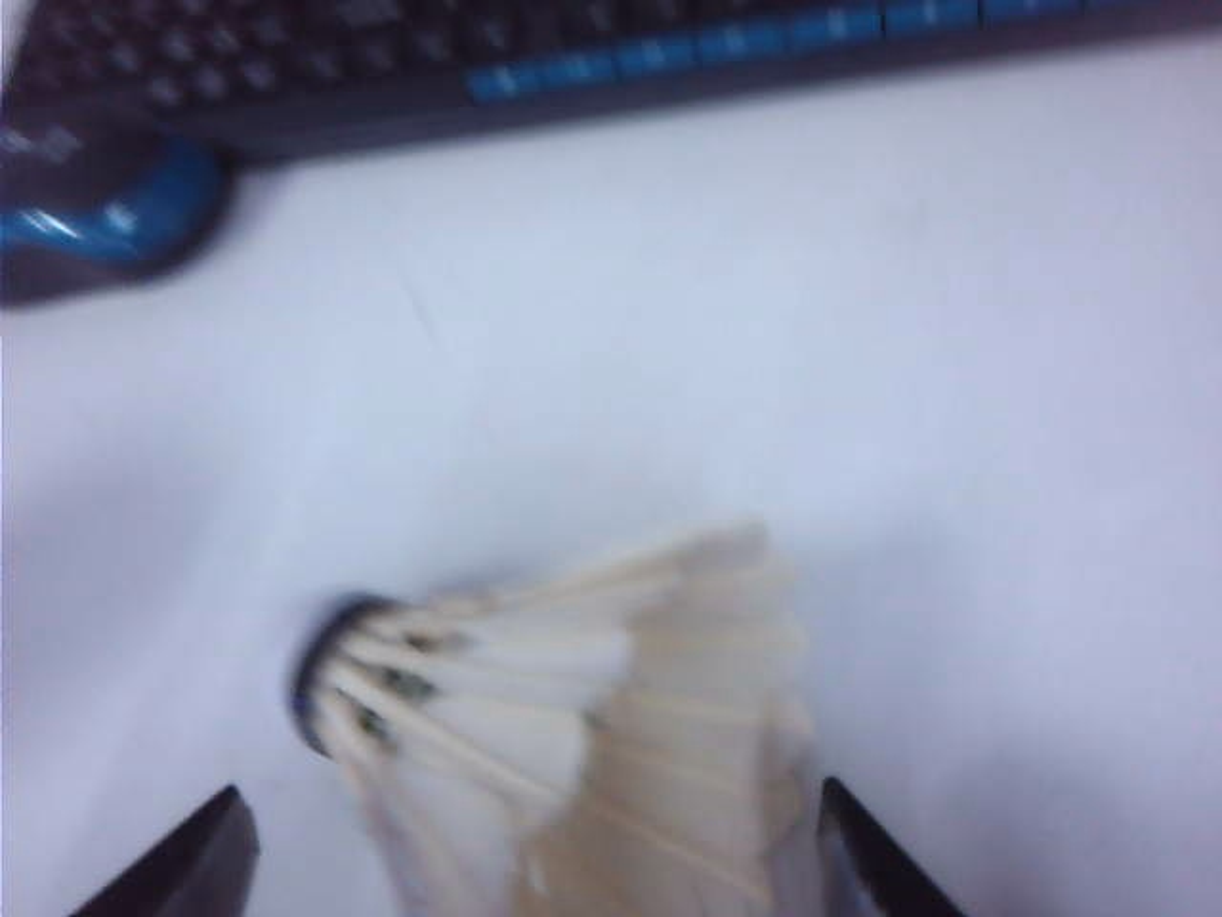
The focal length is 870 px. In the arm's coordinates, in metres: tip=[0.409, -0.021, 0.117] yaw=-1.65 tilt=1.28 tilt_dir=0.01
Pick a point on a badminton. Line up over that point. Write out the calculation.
Badminton: pixel (575, 734)
Going straight down, the gripper lands at: (640, 893)
Error right in the picture ≈ -0.010 m
Error up in the picture ≈ 0.022 m
Picture right, in the arm's axes = (cos(yaw), sin(yaw)) = (cos(-1.65), sin(-1.65)) = (-0.079, -0.997)
Picture up, in the arm's axes = (-sin(yaw), cos(yaw)) = (0.997, -0.079)
Move = error right × picture right + error up × picture up = -0.010 × (-0.079, -0.997) + 0.022 × (0.997, -0.079) = (0.023, 0.008) m
New position = tip + move = (0.409, -0.021) + (0.023, 0.008) = (0.432, -0.013) m
Length of the move = √(0.023² + 0.008²) = 0.024 m
Lined up to begin with (within 0.02 m)? 0.024 ≥ 0.02, so no
